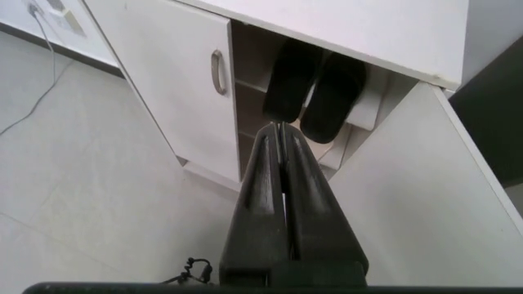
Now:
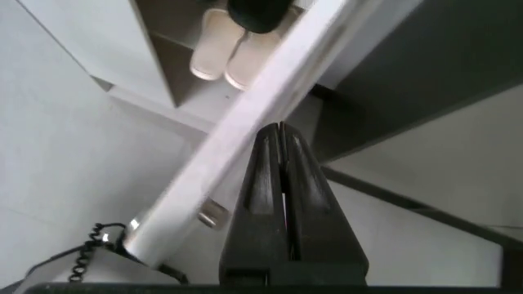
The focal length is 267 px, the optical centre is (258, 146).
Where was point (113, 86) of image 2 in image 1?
[188, 162]
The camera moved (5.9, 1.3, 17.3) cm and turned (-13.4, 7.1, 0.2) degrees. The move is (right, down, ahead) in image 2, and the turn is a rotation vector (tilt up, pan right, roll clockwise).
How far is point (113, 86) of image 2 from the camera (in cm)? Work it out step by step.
In image 1: (188, 162)
Lens distortion: small
Corrected for the turn = (188, 162) rotated by (13.4, -7.1, -0.2) degrees = (150, 99)
Shift in x = 150 - 113 = 37 px
Pixels from centre = 150 - 258 = -108 px
Depth = (focal length * move right - pixels from centre * move ahead) / shift = (267 * 5.9 - (-108) * 17.3) / 37 = (1575.3 - (-1868.4)) / 37 = 3443.7 / 37 = 93.1 cm
